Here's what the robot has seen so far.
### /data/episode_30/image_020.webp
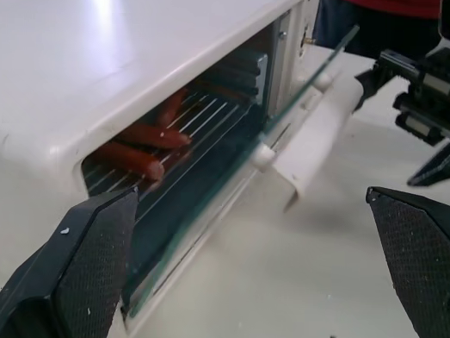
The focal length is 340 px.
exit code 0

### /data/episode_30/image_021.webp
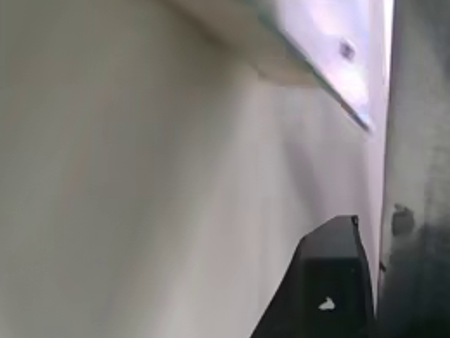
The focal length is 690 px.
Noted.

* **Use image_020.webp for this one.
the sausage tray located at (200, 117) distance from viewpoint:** 33.7 cm
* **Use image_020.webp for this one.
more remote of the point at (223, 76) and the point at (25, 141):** The point at (223, 76)
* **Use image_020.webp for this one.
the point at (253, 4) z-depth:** 26.3 cm
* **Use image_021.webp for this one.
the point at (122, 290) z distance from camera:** 15.7 cm
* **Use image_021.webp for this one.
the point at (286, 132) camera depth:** 30.6 cm
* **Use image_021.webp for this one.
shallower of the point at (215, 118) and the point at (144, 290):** The point at (144, 290)
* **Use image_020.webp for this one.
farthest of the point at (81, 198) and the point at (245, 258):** The point at (245, 258)
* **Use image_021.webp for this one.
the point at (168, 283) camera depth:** 17.9 cm
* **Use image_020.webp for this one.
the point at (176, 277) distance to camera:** 26.9 cm
